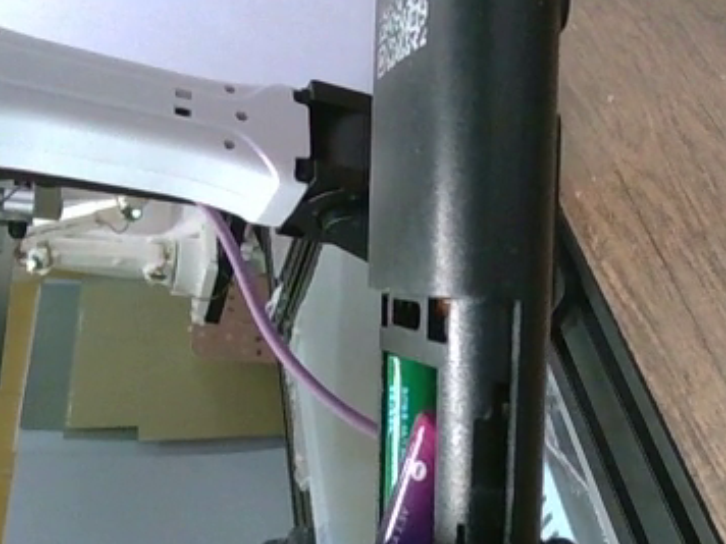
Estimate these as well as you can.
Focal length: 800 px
camera to point <1, 41> distance pls
(Unit: m) Round it.
0.38
What distance is point <402, 255> from the camera at (m)? Round it.
0.08
Please tell me the depth of point <300, 335> as seen from the camera. (Unit: m) Round it.
0.98
Tell me how far it is between point <494, 461> and point <402, 255>. (Unit: m) Round it.
0.02
